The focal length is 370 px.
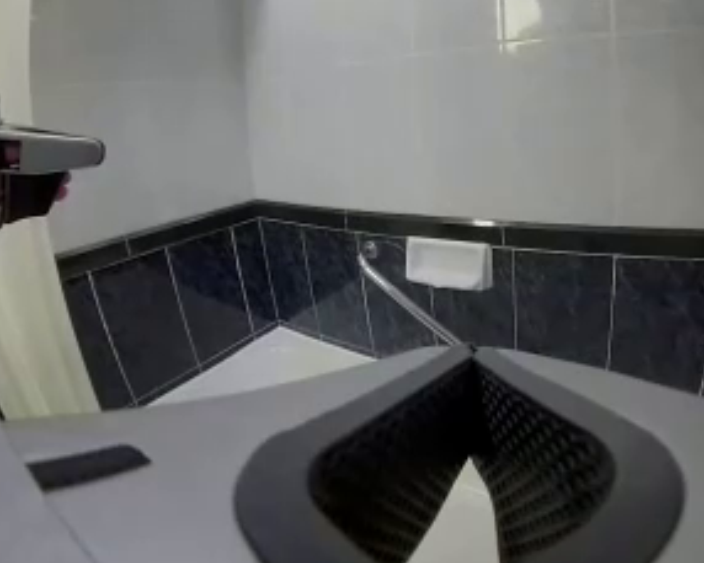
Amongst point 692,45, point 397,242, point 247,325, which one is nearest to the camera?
point 692,45

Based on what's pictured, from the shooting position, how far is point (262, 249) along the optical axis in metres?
1.411

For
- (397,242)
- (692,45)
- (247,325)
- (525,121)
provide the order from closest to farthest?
(692,45) → (525,121) → (397,242) → (247,325)

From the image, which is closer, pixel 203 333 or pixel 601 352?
pixel 601 352

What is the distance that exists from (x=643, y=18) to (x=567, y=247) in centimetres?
50.7

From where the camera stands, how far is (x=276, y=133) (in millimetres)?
1157

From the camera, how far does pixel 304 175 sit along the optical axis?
1.137 m

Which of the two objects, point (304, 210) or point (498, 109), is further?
point (304, 210)

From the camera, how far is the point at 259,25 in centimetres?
106.1

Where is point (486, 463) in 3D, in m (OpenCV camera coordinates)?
(0.038, 0.060, 0.115)

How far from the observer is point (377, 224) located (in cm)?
101.5

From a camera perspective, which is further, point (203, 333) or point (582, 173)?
point (203, 333)

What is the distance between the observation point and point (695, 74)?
397mm

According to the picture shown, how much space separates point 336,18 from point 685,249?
1.038 metres

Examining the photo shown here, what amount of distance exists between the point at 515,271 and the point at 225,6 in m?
1.223

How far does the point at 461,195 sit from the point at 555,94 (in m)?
0.320

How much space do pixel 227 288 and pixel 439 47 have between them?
102.4cm

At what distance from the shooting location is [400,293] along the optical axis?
3.174ft

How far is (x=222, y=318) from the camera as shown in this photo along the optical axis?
4.400 ft

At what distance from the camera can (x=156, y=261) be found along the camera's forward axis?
3.691 ft

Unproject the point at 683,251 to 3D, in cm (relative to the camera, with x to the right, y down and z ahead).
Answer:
(63.4, -1.1, 55.0)

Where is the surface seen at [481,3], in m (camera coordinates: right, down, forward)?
(0.244, -0.582, 0.601)

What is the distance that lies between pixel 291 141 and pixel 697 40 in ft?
3.619
